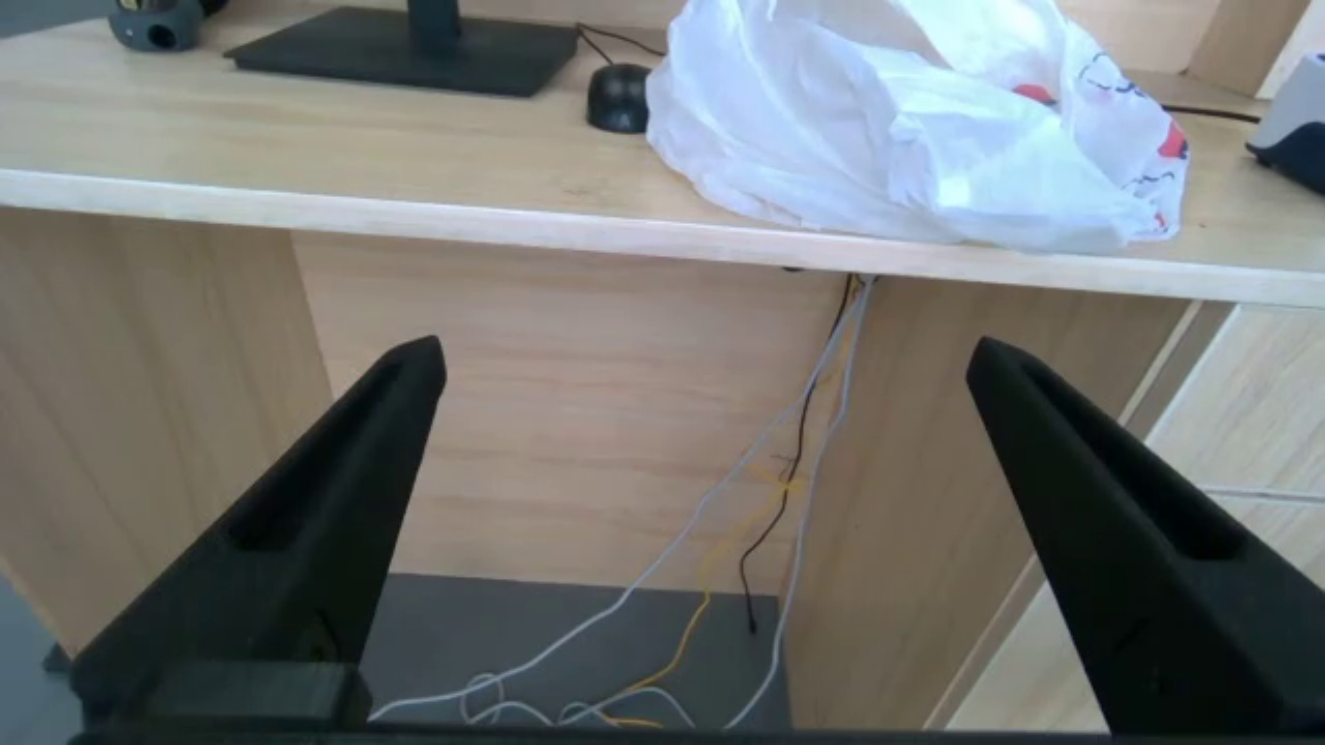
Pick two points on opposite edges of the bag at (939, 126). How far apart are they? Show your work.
True size ≈ 30.2 cm
Opposite edges: (649, 126), (1176, 126)
Size in the image = 1176 − 649 = 527 px
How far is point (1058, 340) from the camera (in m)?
0.477
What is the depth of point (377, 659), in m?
1.116
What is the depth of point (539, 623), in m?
1.164
